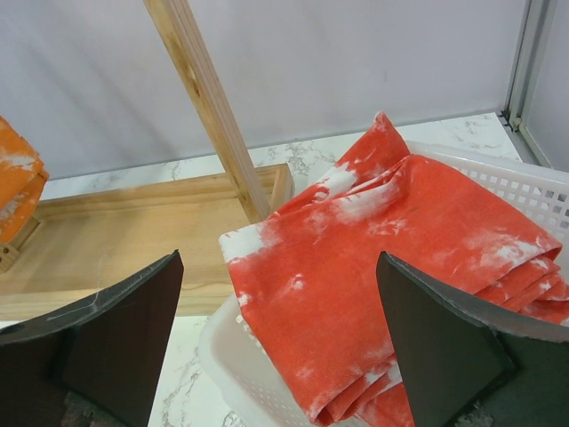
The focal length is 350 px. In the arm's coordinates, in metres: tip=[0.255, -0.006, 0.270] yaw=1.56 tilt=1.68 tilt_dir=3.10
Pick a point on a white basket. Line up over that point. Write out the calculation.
White basket: pixel (234, 359)
Where the gripper would land: (328, 377)
Gap right in the picture ≈ -0.088 m
Gap up in the picture ≈ 0.043 m
Picture right, in the arm's axes = (cos(yaw), sin(yaw)) = (cos(1.56), sin(1.56)) = (0.011, 1.000)
Picture up, in the arm's axes = (-sin(yaw), cos(yaw)) = (-1.000, 0.011)
Move = gap right · picture right + gap up · picture up = -0.088 · (0.011, 1.000) + 0.043 · (-1.000, 0.011) = (-0.044, -0.088) m
Goal = tip + move = (0.255, -0.006) + (-0.044, -0.088) = (0.211, -0.094) m
Length of the move = √((-0.044)² + (-0.088)²) = 0.098 m
Lined up to begin with (within 0.02 m)? 0.098 ≥ 0.02, so no
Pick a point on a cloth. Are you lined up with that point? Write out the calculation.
Cloth: pixel (300, 266)
Where the gripper would land: (328, 377)
Gap right in the picture ≈ -0.017 m
Gap up in the picture ≈ 0.108 m
Picture right, in the arm's axes = (cos(yaw), sin(yaw)) = (cos(1.56), sin(1.56)) = (0.011, 1.000)
Picture up, in the arm's axes = (-sin(yaw), cos(yaw)) = (-1.000, 0.011)
Move = gap right · picture right + gap up · picture up = -0.017 · (0.011, 1.000) + 0.108 · (-1.000, 0.011) = (-0.108, -0.016) m
Goal = tip + move = (0.255, -0.006) + (-0.108, -0.016) = (0.147, -0.022) m
Length of the move = √((-0.108)² + (-0.016)²) = 0.109 m
Lined up (within 0.02 m)? 0.109 ≥ 0.02, so no
